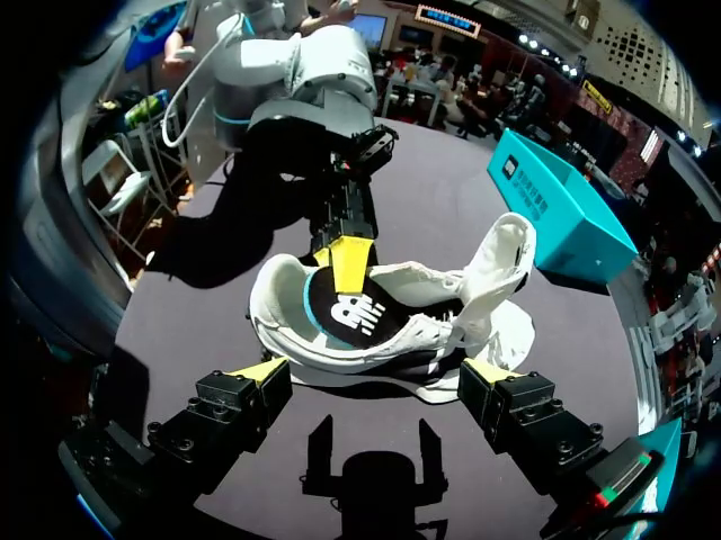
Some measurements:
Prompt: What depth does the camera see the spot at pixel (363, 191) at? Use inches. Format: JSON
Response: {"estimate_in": 6.7}

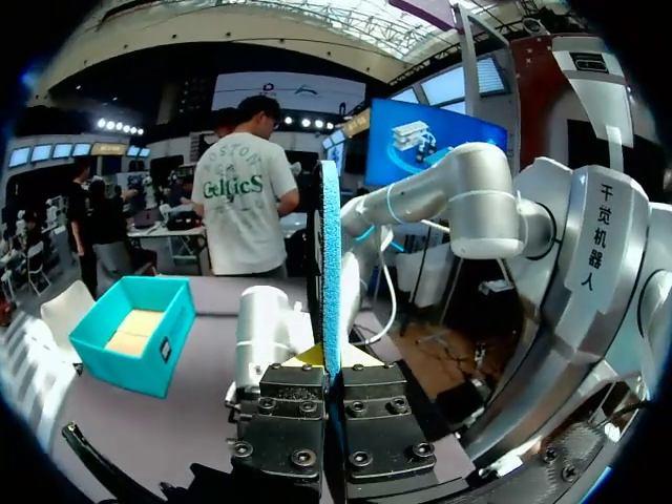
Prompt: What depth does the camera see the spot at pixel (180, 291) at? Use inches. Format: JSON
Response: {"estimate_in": 21.0}

